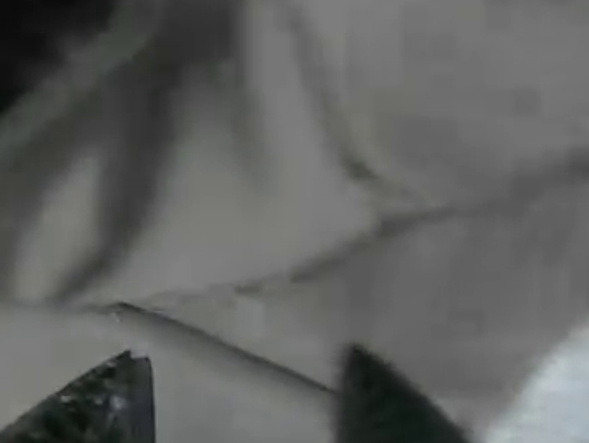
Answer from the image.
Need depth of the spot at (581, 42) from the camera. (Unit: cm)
14.9
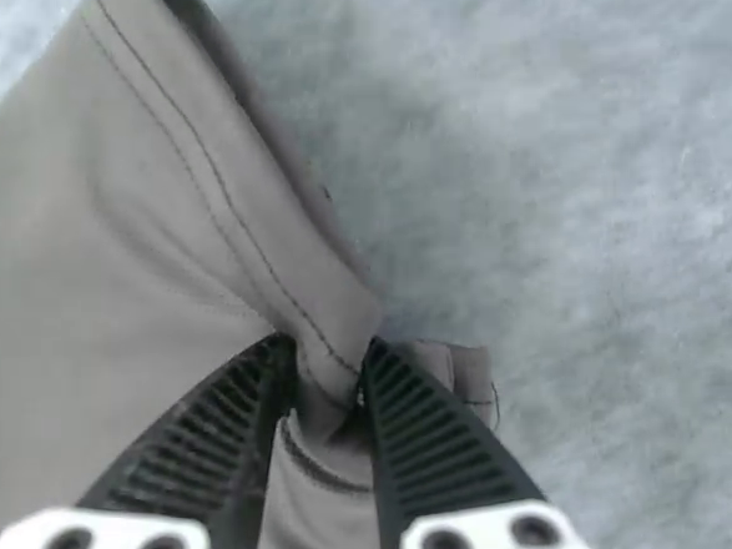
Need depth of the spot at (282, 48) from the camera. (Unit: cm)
14.5
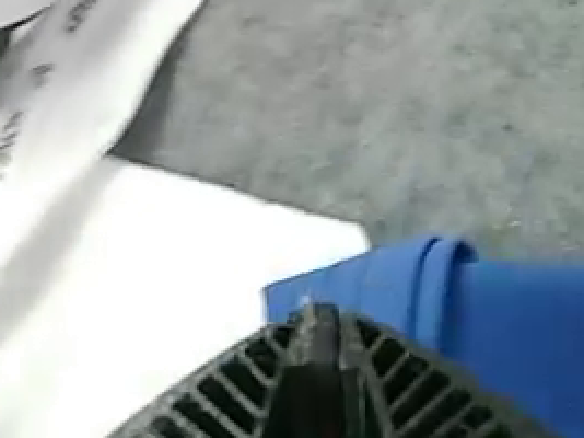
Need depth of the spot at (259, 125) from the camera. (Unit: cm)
22.2
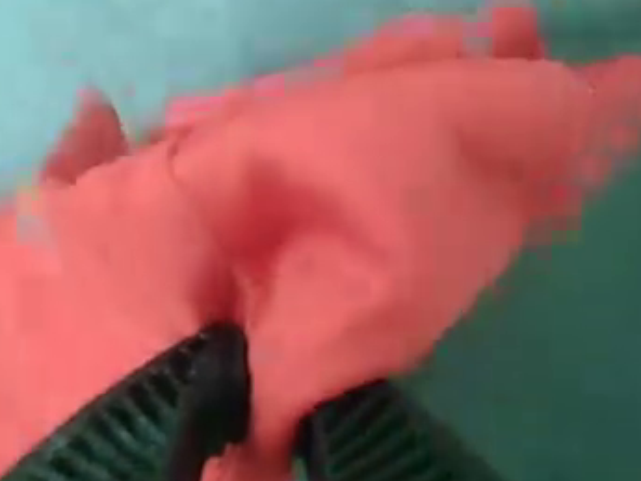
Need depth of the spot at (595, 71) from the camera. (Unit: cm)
22.5
